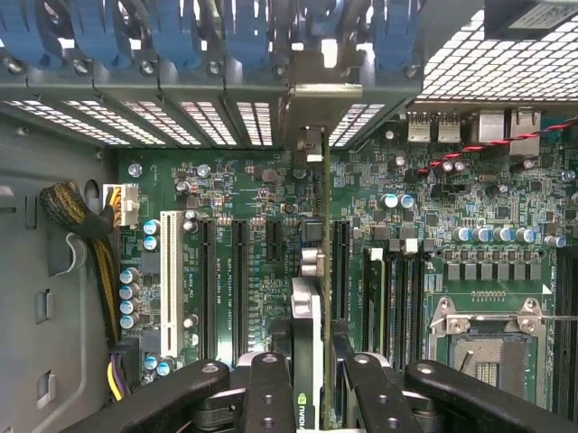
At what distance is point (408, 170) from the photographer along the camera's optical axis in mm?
221

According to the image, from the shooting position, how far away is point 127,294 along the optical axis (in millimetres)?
214

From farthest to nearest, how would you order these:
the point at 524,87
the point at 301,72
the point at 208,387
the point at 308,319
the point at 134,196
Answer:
1. the point at 134,196
2. the point at 524,87
3. the point at 308,319
4. the point at 301,72
5. the point at 208,387

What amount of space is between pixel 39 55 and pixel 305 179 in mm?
149

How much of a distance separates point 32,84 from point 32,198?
64 mm

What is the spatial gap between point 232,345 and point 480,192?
7.24 inches

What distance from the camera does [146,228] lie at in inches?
8.40

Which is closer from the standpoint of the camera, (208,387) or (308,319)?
(208,387)

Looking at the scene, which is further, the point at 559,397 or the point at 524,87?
the point at 559,397

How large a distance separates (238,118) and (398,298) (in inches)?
5.84

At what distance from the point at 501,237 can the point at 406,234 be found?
0.190ft

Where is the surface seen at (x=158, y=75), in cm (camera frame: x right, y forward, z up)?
(-4.0, 11.0, 4.5)

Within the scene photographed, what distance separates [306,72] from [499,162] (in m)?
0.173

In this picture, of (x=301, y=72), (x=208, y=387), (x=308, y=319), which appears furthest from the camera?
(x=308, y=319)

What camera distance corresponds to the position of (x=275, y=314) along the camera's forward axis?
0.223m

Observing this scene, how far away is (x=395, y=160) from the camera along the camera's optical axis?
21.3 cm

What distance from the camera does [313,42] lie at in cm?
10.9

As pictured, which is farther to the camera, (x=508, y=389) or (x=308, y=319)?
(x=508, y=389)

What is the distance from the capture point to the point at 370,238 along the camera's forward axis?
224 mm

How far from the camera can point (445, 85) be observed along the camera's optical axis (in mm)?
166

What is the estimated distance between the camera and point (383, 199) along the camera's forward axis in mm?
222

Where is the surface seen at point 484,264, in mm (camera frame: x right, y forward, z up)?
(122, 219, -27)

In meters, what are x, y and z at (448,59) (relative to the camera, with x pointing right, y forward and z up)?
(0.062, 0.137, 0.063)
